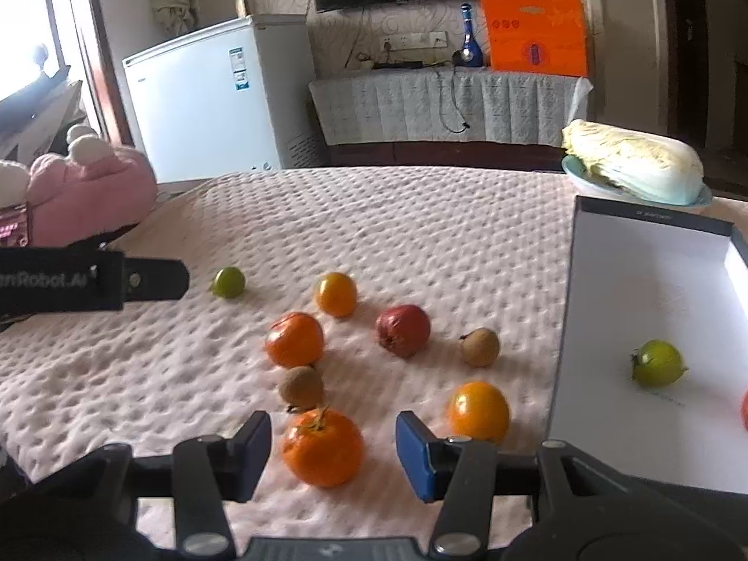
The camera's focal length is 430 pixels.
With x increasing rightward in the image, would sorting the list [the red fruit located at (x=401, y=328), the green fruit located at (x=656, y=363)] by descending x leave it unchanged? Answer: No
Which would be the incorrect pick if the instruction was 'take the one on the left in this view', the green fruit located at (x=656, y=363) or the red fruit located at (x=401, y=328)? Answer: The green fruit
